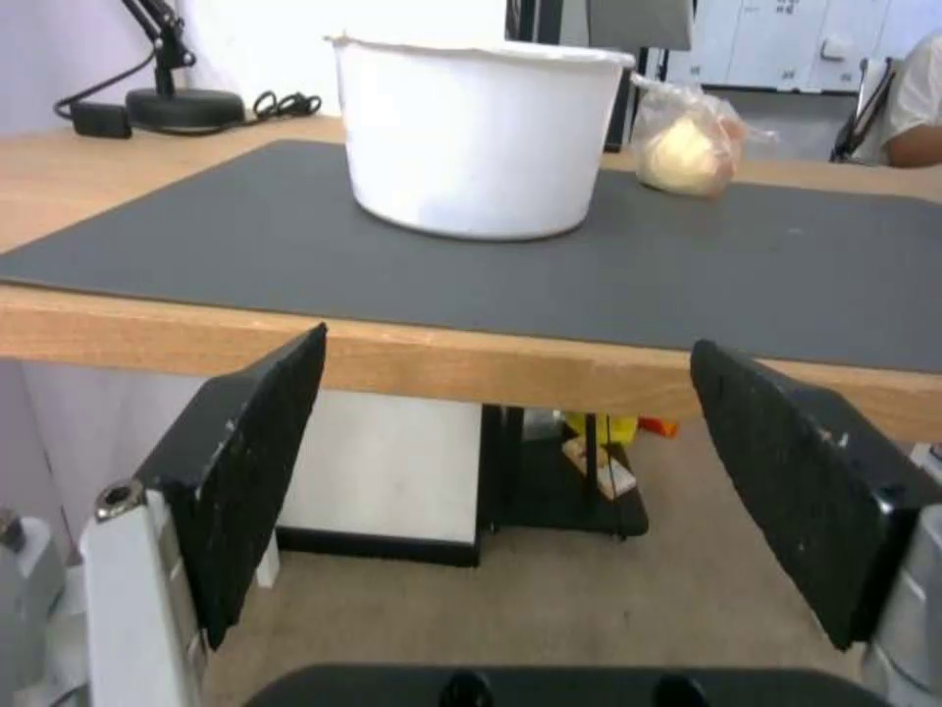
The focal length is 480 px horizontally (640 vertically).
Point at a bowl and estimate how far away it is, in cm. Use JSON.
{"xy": [476, 138], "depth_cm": 29.3}
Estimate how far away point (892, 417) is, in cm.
22.6
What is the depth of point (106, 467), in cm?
106.2
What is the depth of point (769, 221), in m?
0.436
